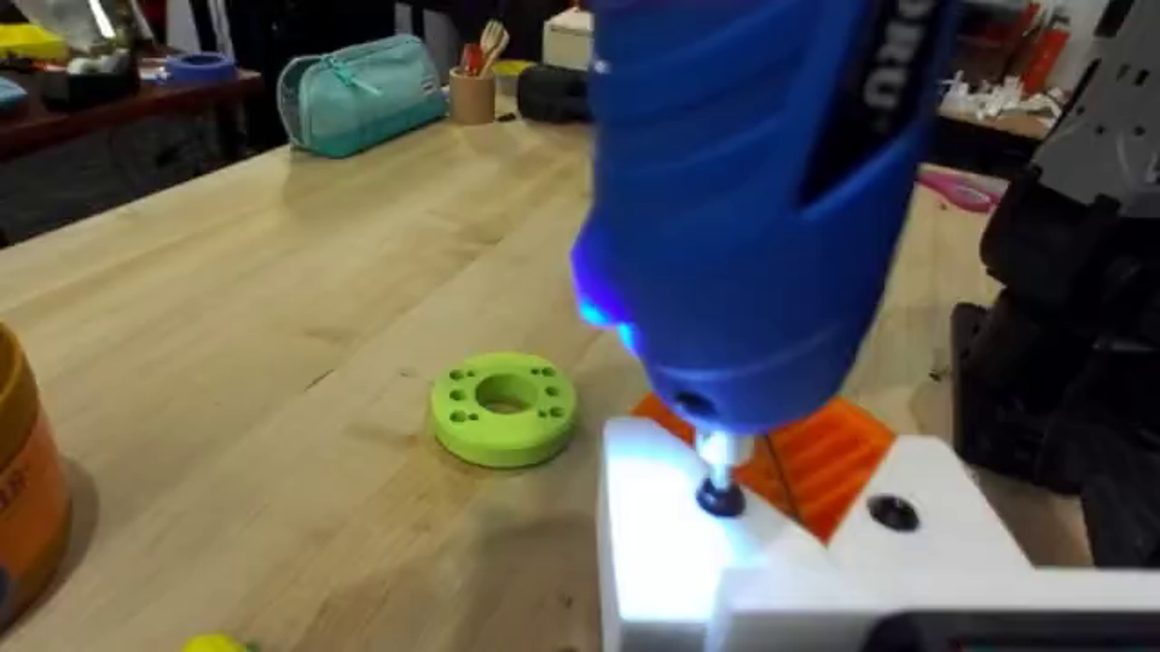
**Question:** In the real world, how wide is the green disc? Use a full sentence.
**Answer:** The green disc is approximately 82 millimeters in width.

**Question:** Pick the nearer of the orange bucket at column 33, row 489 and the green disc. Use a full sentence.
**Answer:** Of the orange bucket at column 33, row 489 and the green disc, nearest the camera position is the orange bucket.

